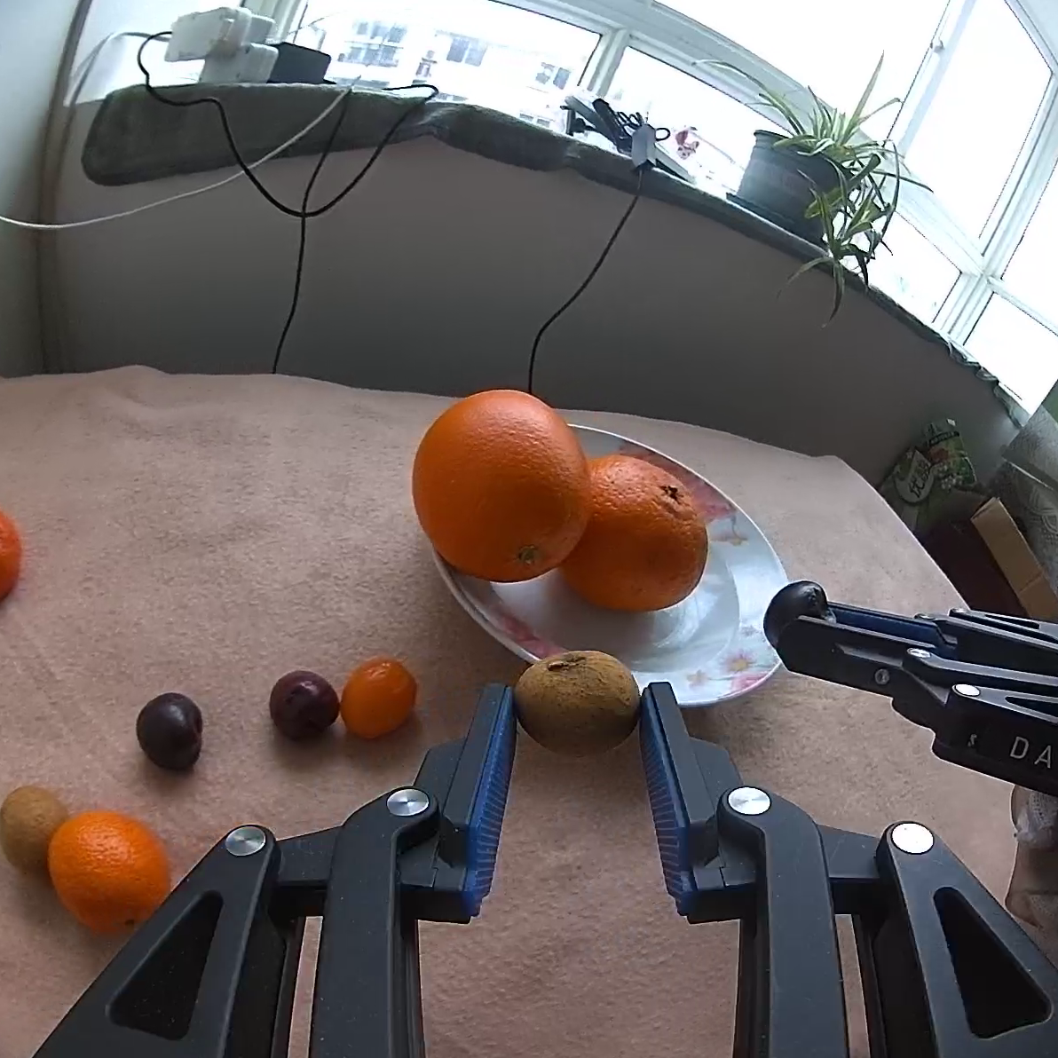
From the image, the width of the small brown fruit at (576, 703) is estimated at 3 cm.
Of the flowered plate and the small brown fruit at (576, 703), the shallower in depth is the small brown fruit.
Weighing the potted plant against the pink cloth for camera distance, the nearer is the pink cloth.
